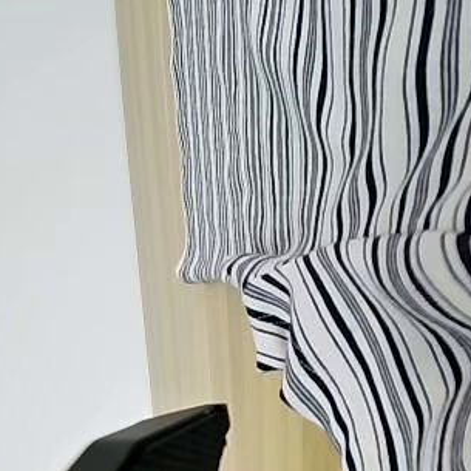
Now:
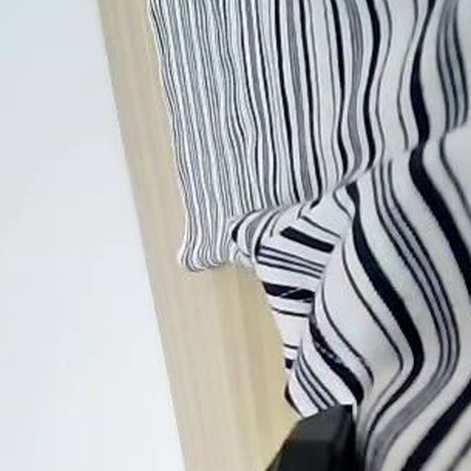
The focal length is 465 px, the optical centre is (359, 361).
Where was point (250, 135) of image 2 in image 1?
[246, 190]
